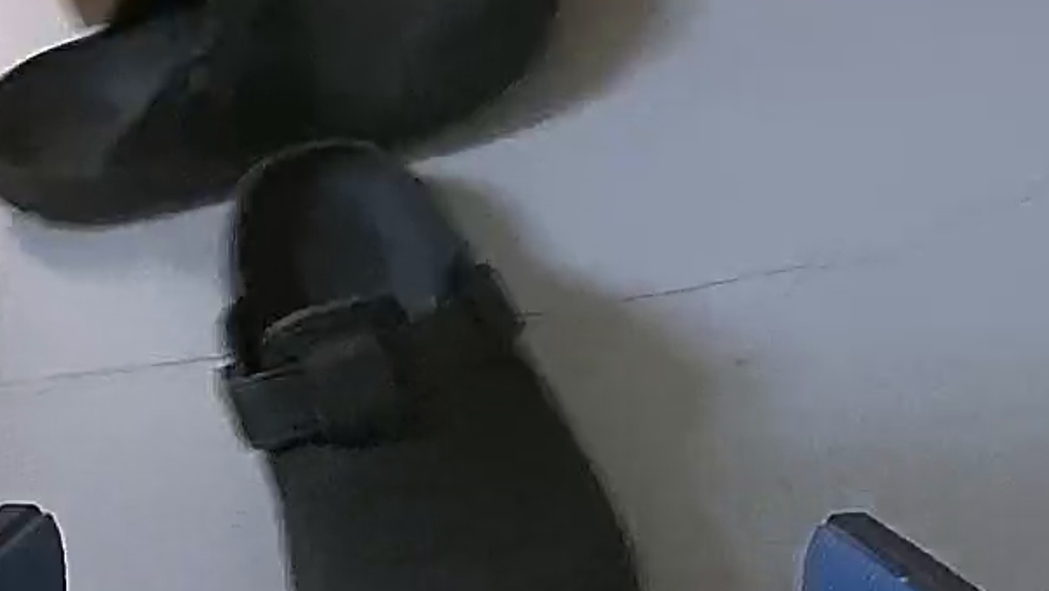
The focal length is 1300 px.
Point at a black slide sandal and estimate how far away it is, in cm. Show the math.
Position in the image: (453, 539)
Opposite edges: (283, 523), (576, 443)
Apparent size = sqrt((576 - 283)^2 + (523 - 443)^2) = 304 px
Physical size ≈ 10.4 cm
Depth = focal length * physical size / apparent size = 1300 * 10.4 / 304 = 44.5 cm
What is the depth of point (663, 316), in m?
0.52
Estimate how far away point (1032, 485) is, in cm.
44.8
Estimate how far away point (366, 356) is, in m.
0.43
